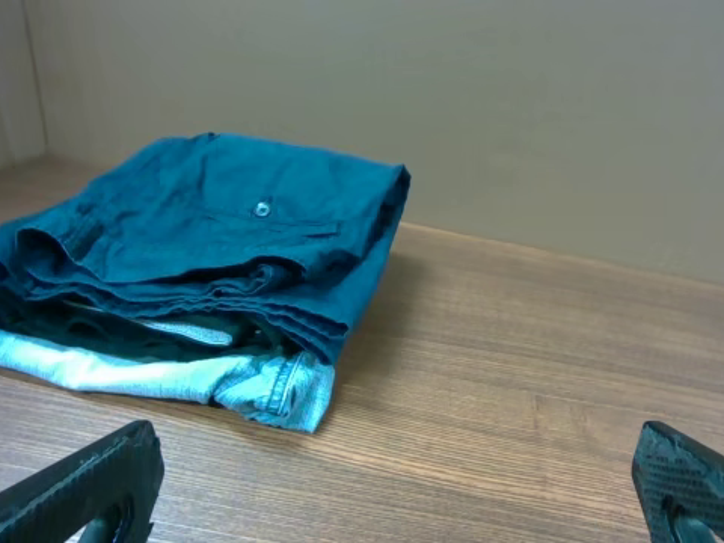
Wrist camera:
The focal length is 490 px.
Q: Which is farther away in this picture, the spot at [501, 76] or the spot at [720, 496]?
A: The spot at [501, 76].
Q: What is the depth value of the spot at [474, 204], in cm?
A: 60.2 cm.
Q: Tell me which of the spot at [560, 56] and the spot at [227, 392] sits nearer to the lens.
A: The spot at [227, 392].
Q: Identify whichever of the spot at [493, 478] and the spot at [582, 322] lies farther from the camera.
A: The spot at [582, 322].
